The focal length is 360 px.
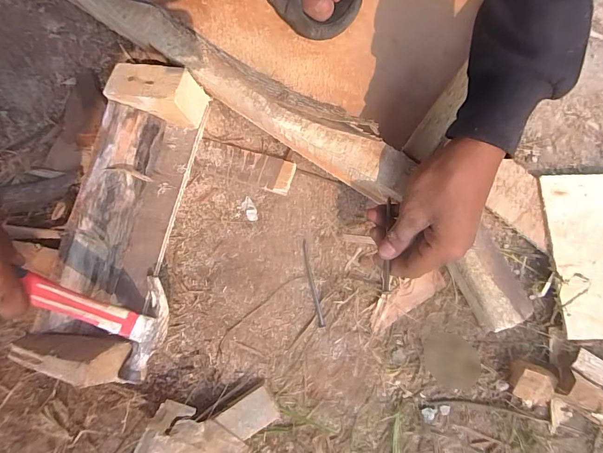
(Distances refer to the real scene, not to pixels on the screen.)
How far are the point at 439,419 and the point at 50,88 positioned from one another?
2.028 feet

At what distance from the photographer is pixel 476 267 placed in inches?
15.13

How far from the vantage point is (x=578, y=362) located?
14.67 inches

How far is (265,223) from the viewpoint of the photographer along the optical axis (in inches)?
16.69

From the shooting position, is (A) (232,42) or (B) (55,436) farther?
(A) (232,42)

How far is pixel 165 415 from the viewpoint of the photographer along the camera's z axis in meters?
0.367

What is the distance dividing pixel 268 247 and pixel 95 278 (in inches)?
7.27

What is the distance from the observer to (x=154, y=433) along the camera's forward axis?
1.172 feet

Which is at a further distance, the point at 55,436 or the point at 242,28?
the point at 242,28

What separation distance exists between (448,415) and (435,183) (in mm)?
271

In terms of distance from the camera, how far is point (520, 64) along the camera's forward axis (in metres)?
0.255

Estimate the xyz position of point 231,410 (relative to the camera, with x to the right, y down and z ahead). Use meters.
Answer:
(-0.074, 0.192, 0.380)

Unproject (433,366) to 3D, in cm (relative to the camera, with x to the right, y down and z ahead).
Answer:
(14.7, 15.6, 40.5)

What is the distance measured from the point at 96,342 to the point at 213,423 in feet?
0.463

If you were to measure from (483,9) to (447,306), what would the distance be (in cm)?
29.7

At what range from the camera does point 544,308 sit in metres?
0.400

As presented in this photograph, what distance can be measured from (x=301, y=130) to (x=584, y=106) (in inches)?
14.62

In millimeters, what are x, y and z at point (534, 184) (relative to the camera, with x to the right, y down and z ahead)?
(271, -48, 424)

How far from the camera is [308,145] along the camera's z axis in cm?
37.5

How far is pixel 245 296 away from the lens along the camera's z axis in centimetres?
40.8
